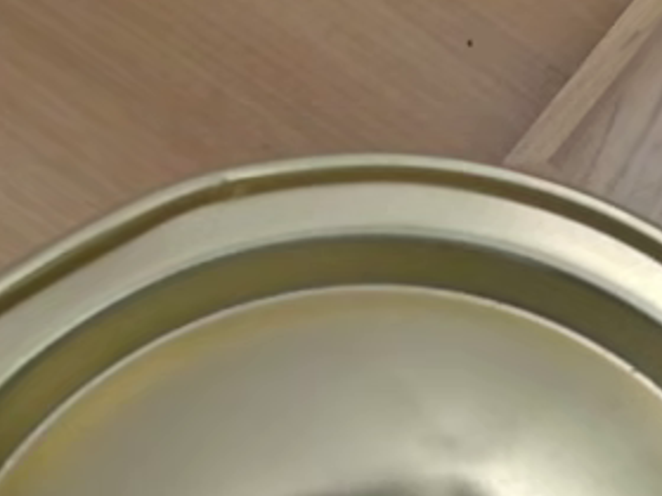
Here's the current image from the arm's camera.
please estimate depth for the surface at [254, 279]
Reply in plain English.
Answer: Close to 14.6 cm.
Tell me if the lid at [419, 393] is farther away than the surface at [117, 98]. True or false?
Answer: False
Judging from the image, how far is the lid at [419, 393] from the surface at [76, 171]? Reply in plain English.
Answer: Estimated: 12.6 cm.
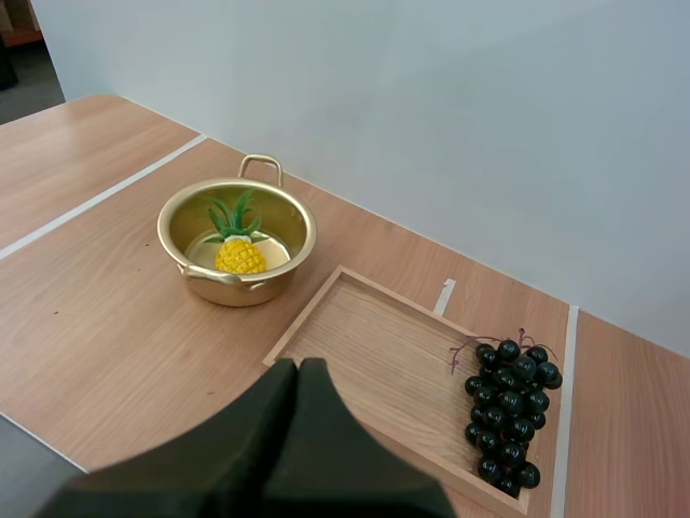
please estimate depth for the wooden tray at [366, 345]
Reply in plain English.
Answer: Close to 44.6 cm.
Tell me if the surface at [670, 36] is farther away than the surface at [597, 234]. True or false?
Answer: False
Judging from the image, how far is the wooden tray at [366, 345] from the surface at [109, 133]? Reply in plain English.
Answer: Estimated: 51.8 cm.
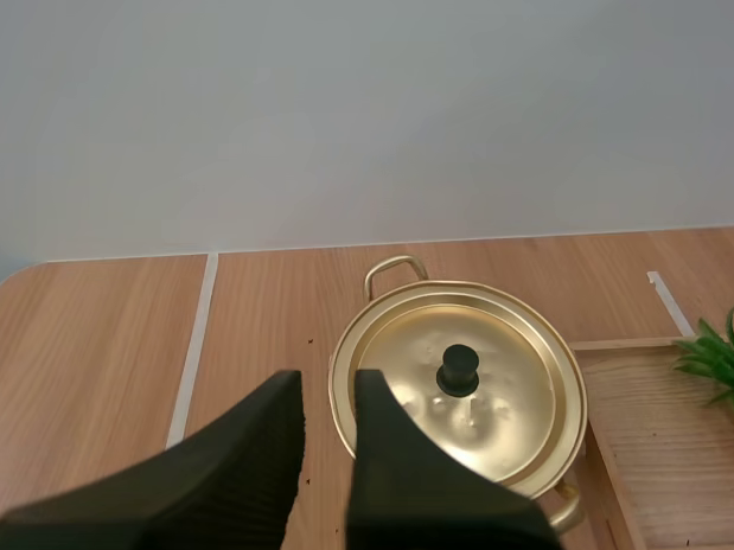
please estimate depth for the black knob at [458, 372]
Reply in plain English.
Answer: Close to 28.3 cm.
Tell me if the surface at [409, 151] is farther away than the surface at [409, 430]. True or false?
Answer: True
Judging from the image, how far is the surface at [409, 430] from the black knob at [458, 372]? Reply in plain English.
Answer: Estimated: 20.7 cm.
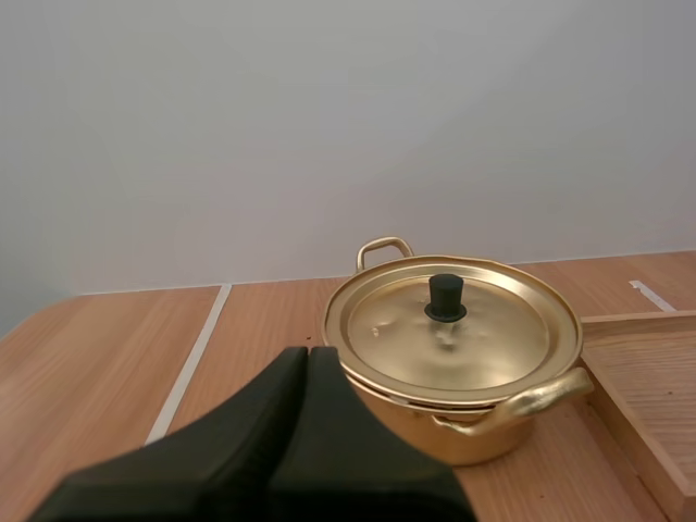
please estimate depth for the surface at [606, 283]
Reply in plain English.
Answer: Close to 44.7 cm.
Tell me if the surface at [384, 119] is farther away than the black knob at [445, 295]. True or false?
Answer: True
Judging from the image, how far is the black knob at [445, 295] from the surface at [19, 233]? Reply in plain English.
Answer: Estimated: 48.2 cm.
